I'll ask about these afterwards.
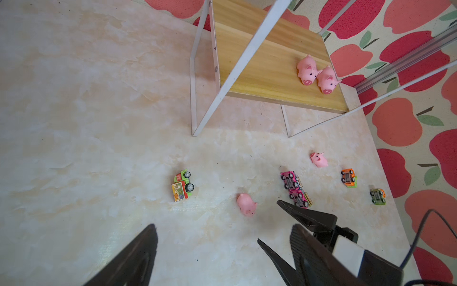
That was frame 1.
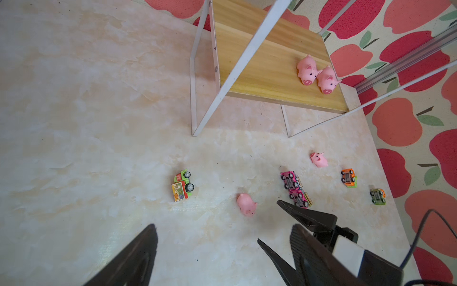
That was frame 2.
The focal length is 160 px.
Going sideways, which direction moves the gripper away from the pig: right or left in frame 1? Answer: left
